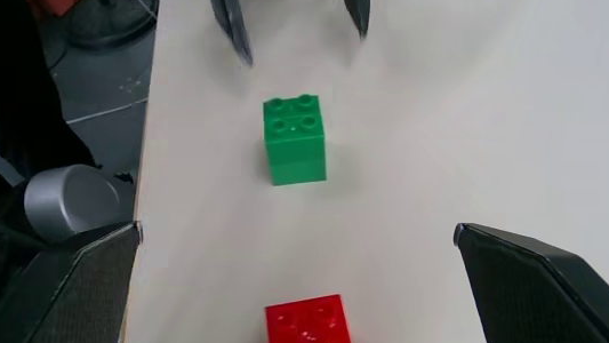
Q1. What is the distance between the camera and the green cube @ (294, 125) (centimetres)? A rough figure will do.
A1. Somewhere near 24 centimetres.

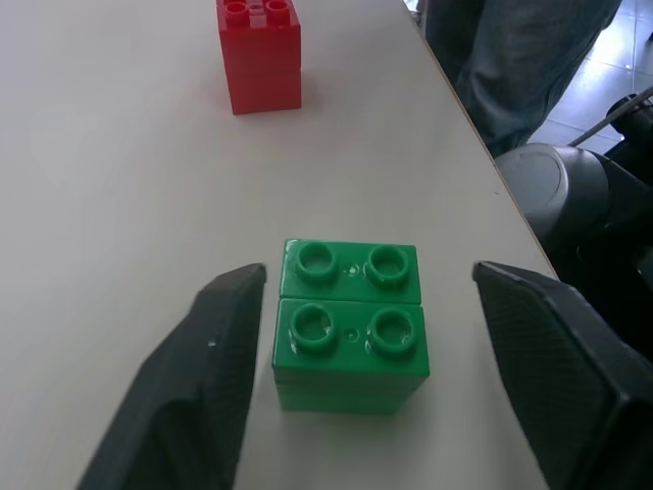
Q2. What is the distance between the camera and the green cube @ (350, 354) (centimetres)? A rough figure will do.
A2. Somewhere near 9 centimetres.

